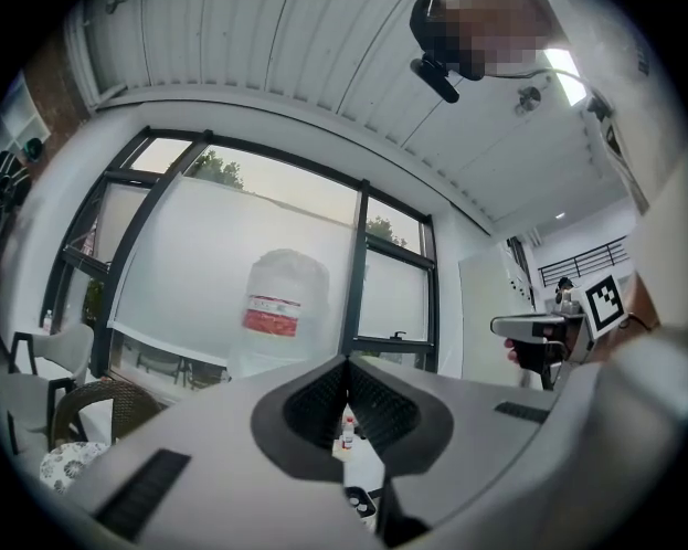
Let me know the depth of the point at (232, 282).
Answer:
95 centimetres
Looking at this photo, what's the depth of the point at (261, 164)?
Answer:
125 centimetres
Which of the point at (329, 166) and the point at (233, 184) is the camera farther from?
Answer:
the point at (329, 166)
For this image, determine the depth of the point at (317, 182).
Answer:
142 centimetres
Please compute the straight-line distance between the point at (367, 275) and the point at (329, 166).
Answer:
113 centimetres
